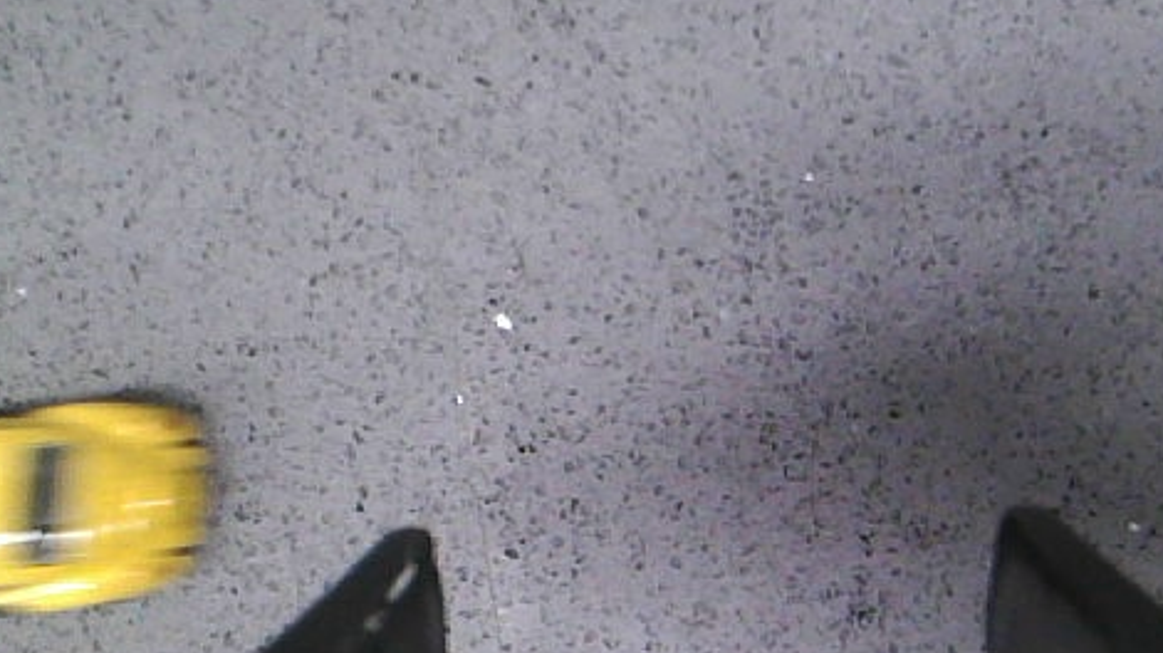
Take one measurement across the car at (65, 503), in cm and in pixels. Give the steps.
Physical span ≈ 4.4 cm
Opposite edges: (59, 405), (72, 607)
Apparent span = √((72 − 59)² + (607 − 405)²) = 202 px
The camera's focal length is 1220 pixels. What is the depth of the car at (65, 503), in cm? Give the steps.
Depth = focal length × physical span / apparent span = 1220 × 4.4 / 202 = 26.6 cm
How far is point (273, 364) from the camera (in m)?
0.30
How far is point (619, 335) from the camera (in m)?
0.30
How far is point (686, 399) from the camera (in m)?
0.29
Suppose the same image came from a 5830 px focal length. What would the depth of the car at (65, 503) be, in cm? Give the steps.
Depth = focal length × physical span / apparent span = 5830 × 4.4 / 202 = 127.0 cm
